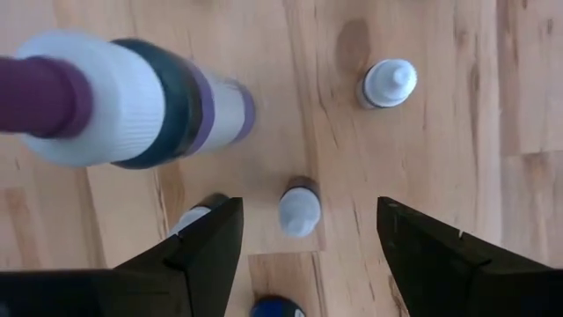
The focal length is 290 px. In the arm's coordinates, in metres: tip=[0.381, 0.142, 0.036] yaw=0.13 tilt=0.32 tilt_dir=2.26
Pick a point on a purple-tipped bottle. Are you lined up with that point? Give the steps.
Purple-tipped bottle: at (123, 99)
Going straight down, the gripper lands at: (315, 200)
Error right in the image ≈ -0.033 m
Error up in the image ≈ 0.035 m
Image right, in the arm's axes = (cos(yaw), sin(yaw)) = (cos(0.13), sin(0.13)) = (0.992, 0.130)
Image up, in the arm's axes = (-sin(yaw), cos(yaw)) = (-0.130, 0.992)
Move = error right * image right + error up * image up = -0.033 * (0.992, 0.130) + 0.035 * (-0.130, 0.992) = (-0.037, 0.030) m
Target = tip + move = (0.381, 0.142) + (-0.037, 0.030) = (0.344, 0.172) m
Length of the move = sqrt((-0.037)^2 + 0.030^2) = 0.048 m
Lined up (within 0.02 m)? 0.048 >= 0.02, so no
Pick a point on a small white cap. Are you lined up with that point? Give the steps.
Small white cap: at (299, 210)
Going straight down, the gripper lands at: (315, 200)
Error right in the image ≈ -0.006 m
Error up in the image ≈ -0.003 m
Image right, in the arm's axes = (cos(yaw), sin(yaw)) = (cos(0.13), sin(0.13)) = (0.992, 0.130)
Image up, in the arm's axes = (-sin(yaw), cos(yaw)) = (-0.130, 0.992)
Move = error right * image right + error up * image up = -0.006 * (0.992, 0.130) + (-0.003) * (-0.130, 0.992) = (-0.006, -0.004) m
Target = tip + move = (0.381, 0.142) + (-0.006, -0.004) = (0.375, 0.138) m
Length of the move = sqrt((-0.006)^2 + (-0.004)^2) = 0.007 m
Lined up (within 0.02 m)? 0.007 < 0.02, so yes
